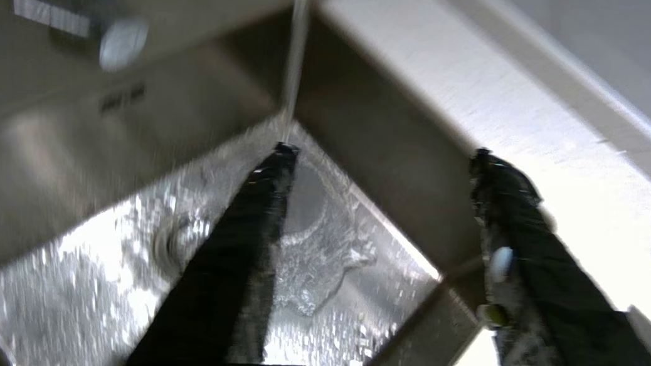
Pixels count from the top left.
1. Out of the point at <206, 11> and the point at <313, 56>, which one is the farther away?
the point at <313, 56>
2. Out of the point at <366, 227> and the point at <587, 71>, which one is the farther away?
the point at <366, 227>
3. Camera distance of the point at <453, 230> (cm)? Roughly is fine. Spell it out.
fifty-two centimetres
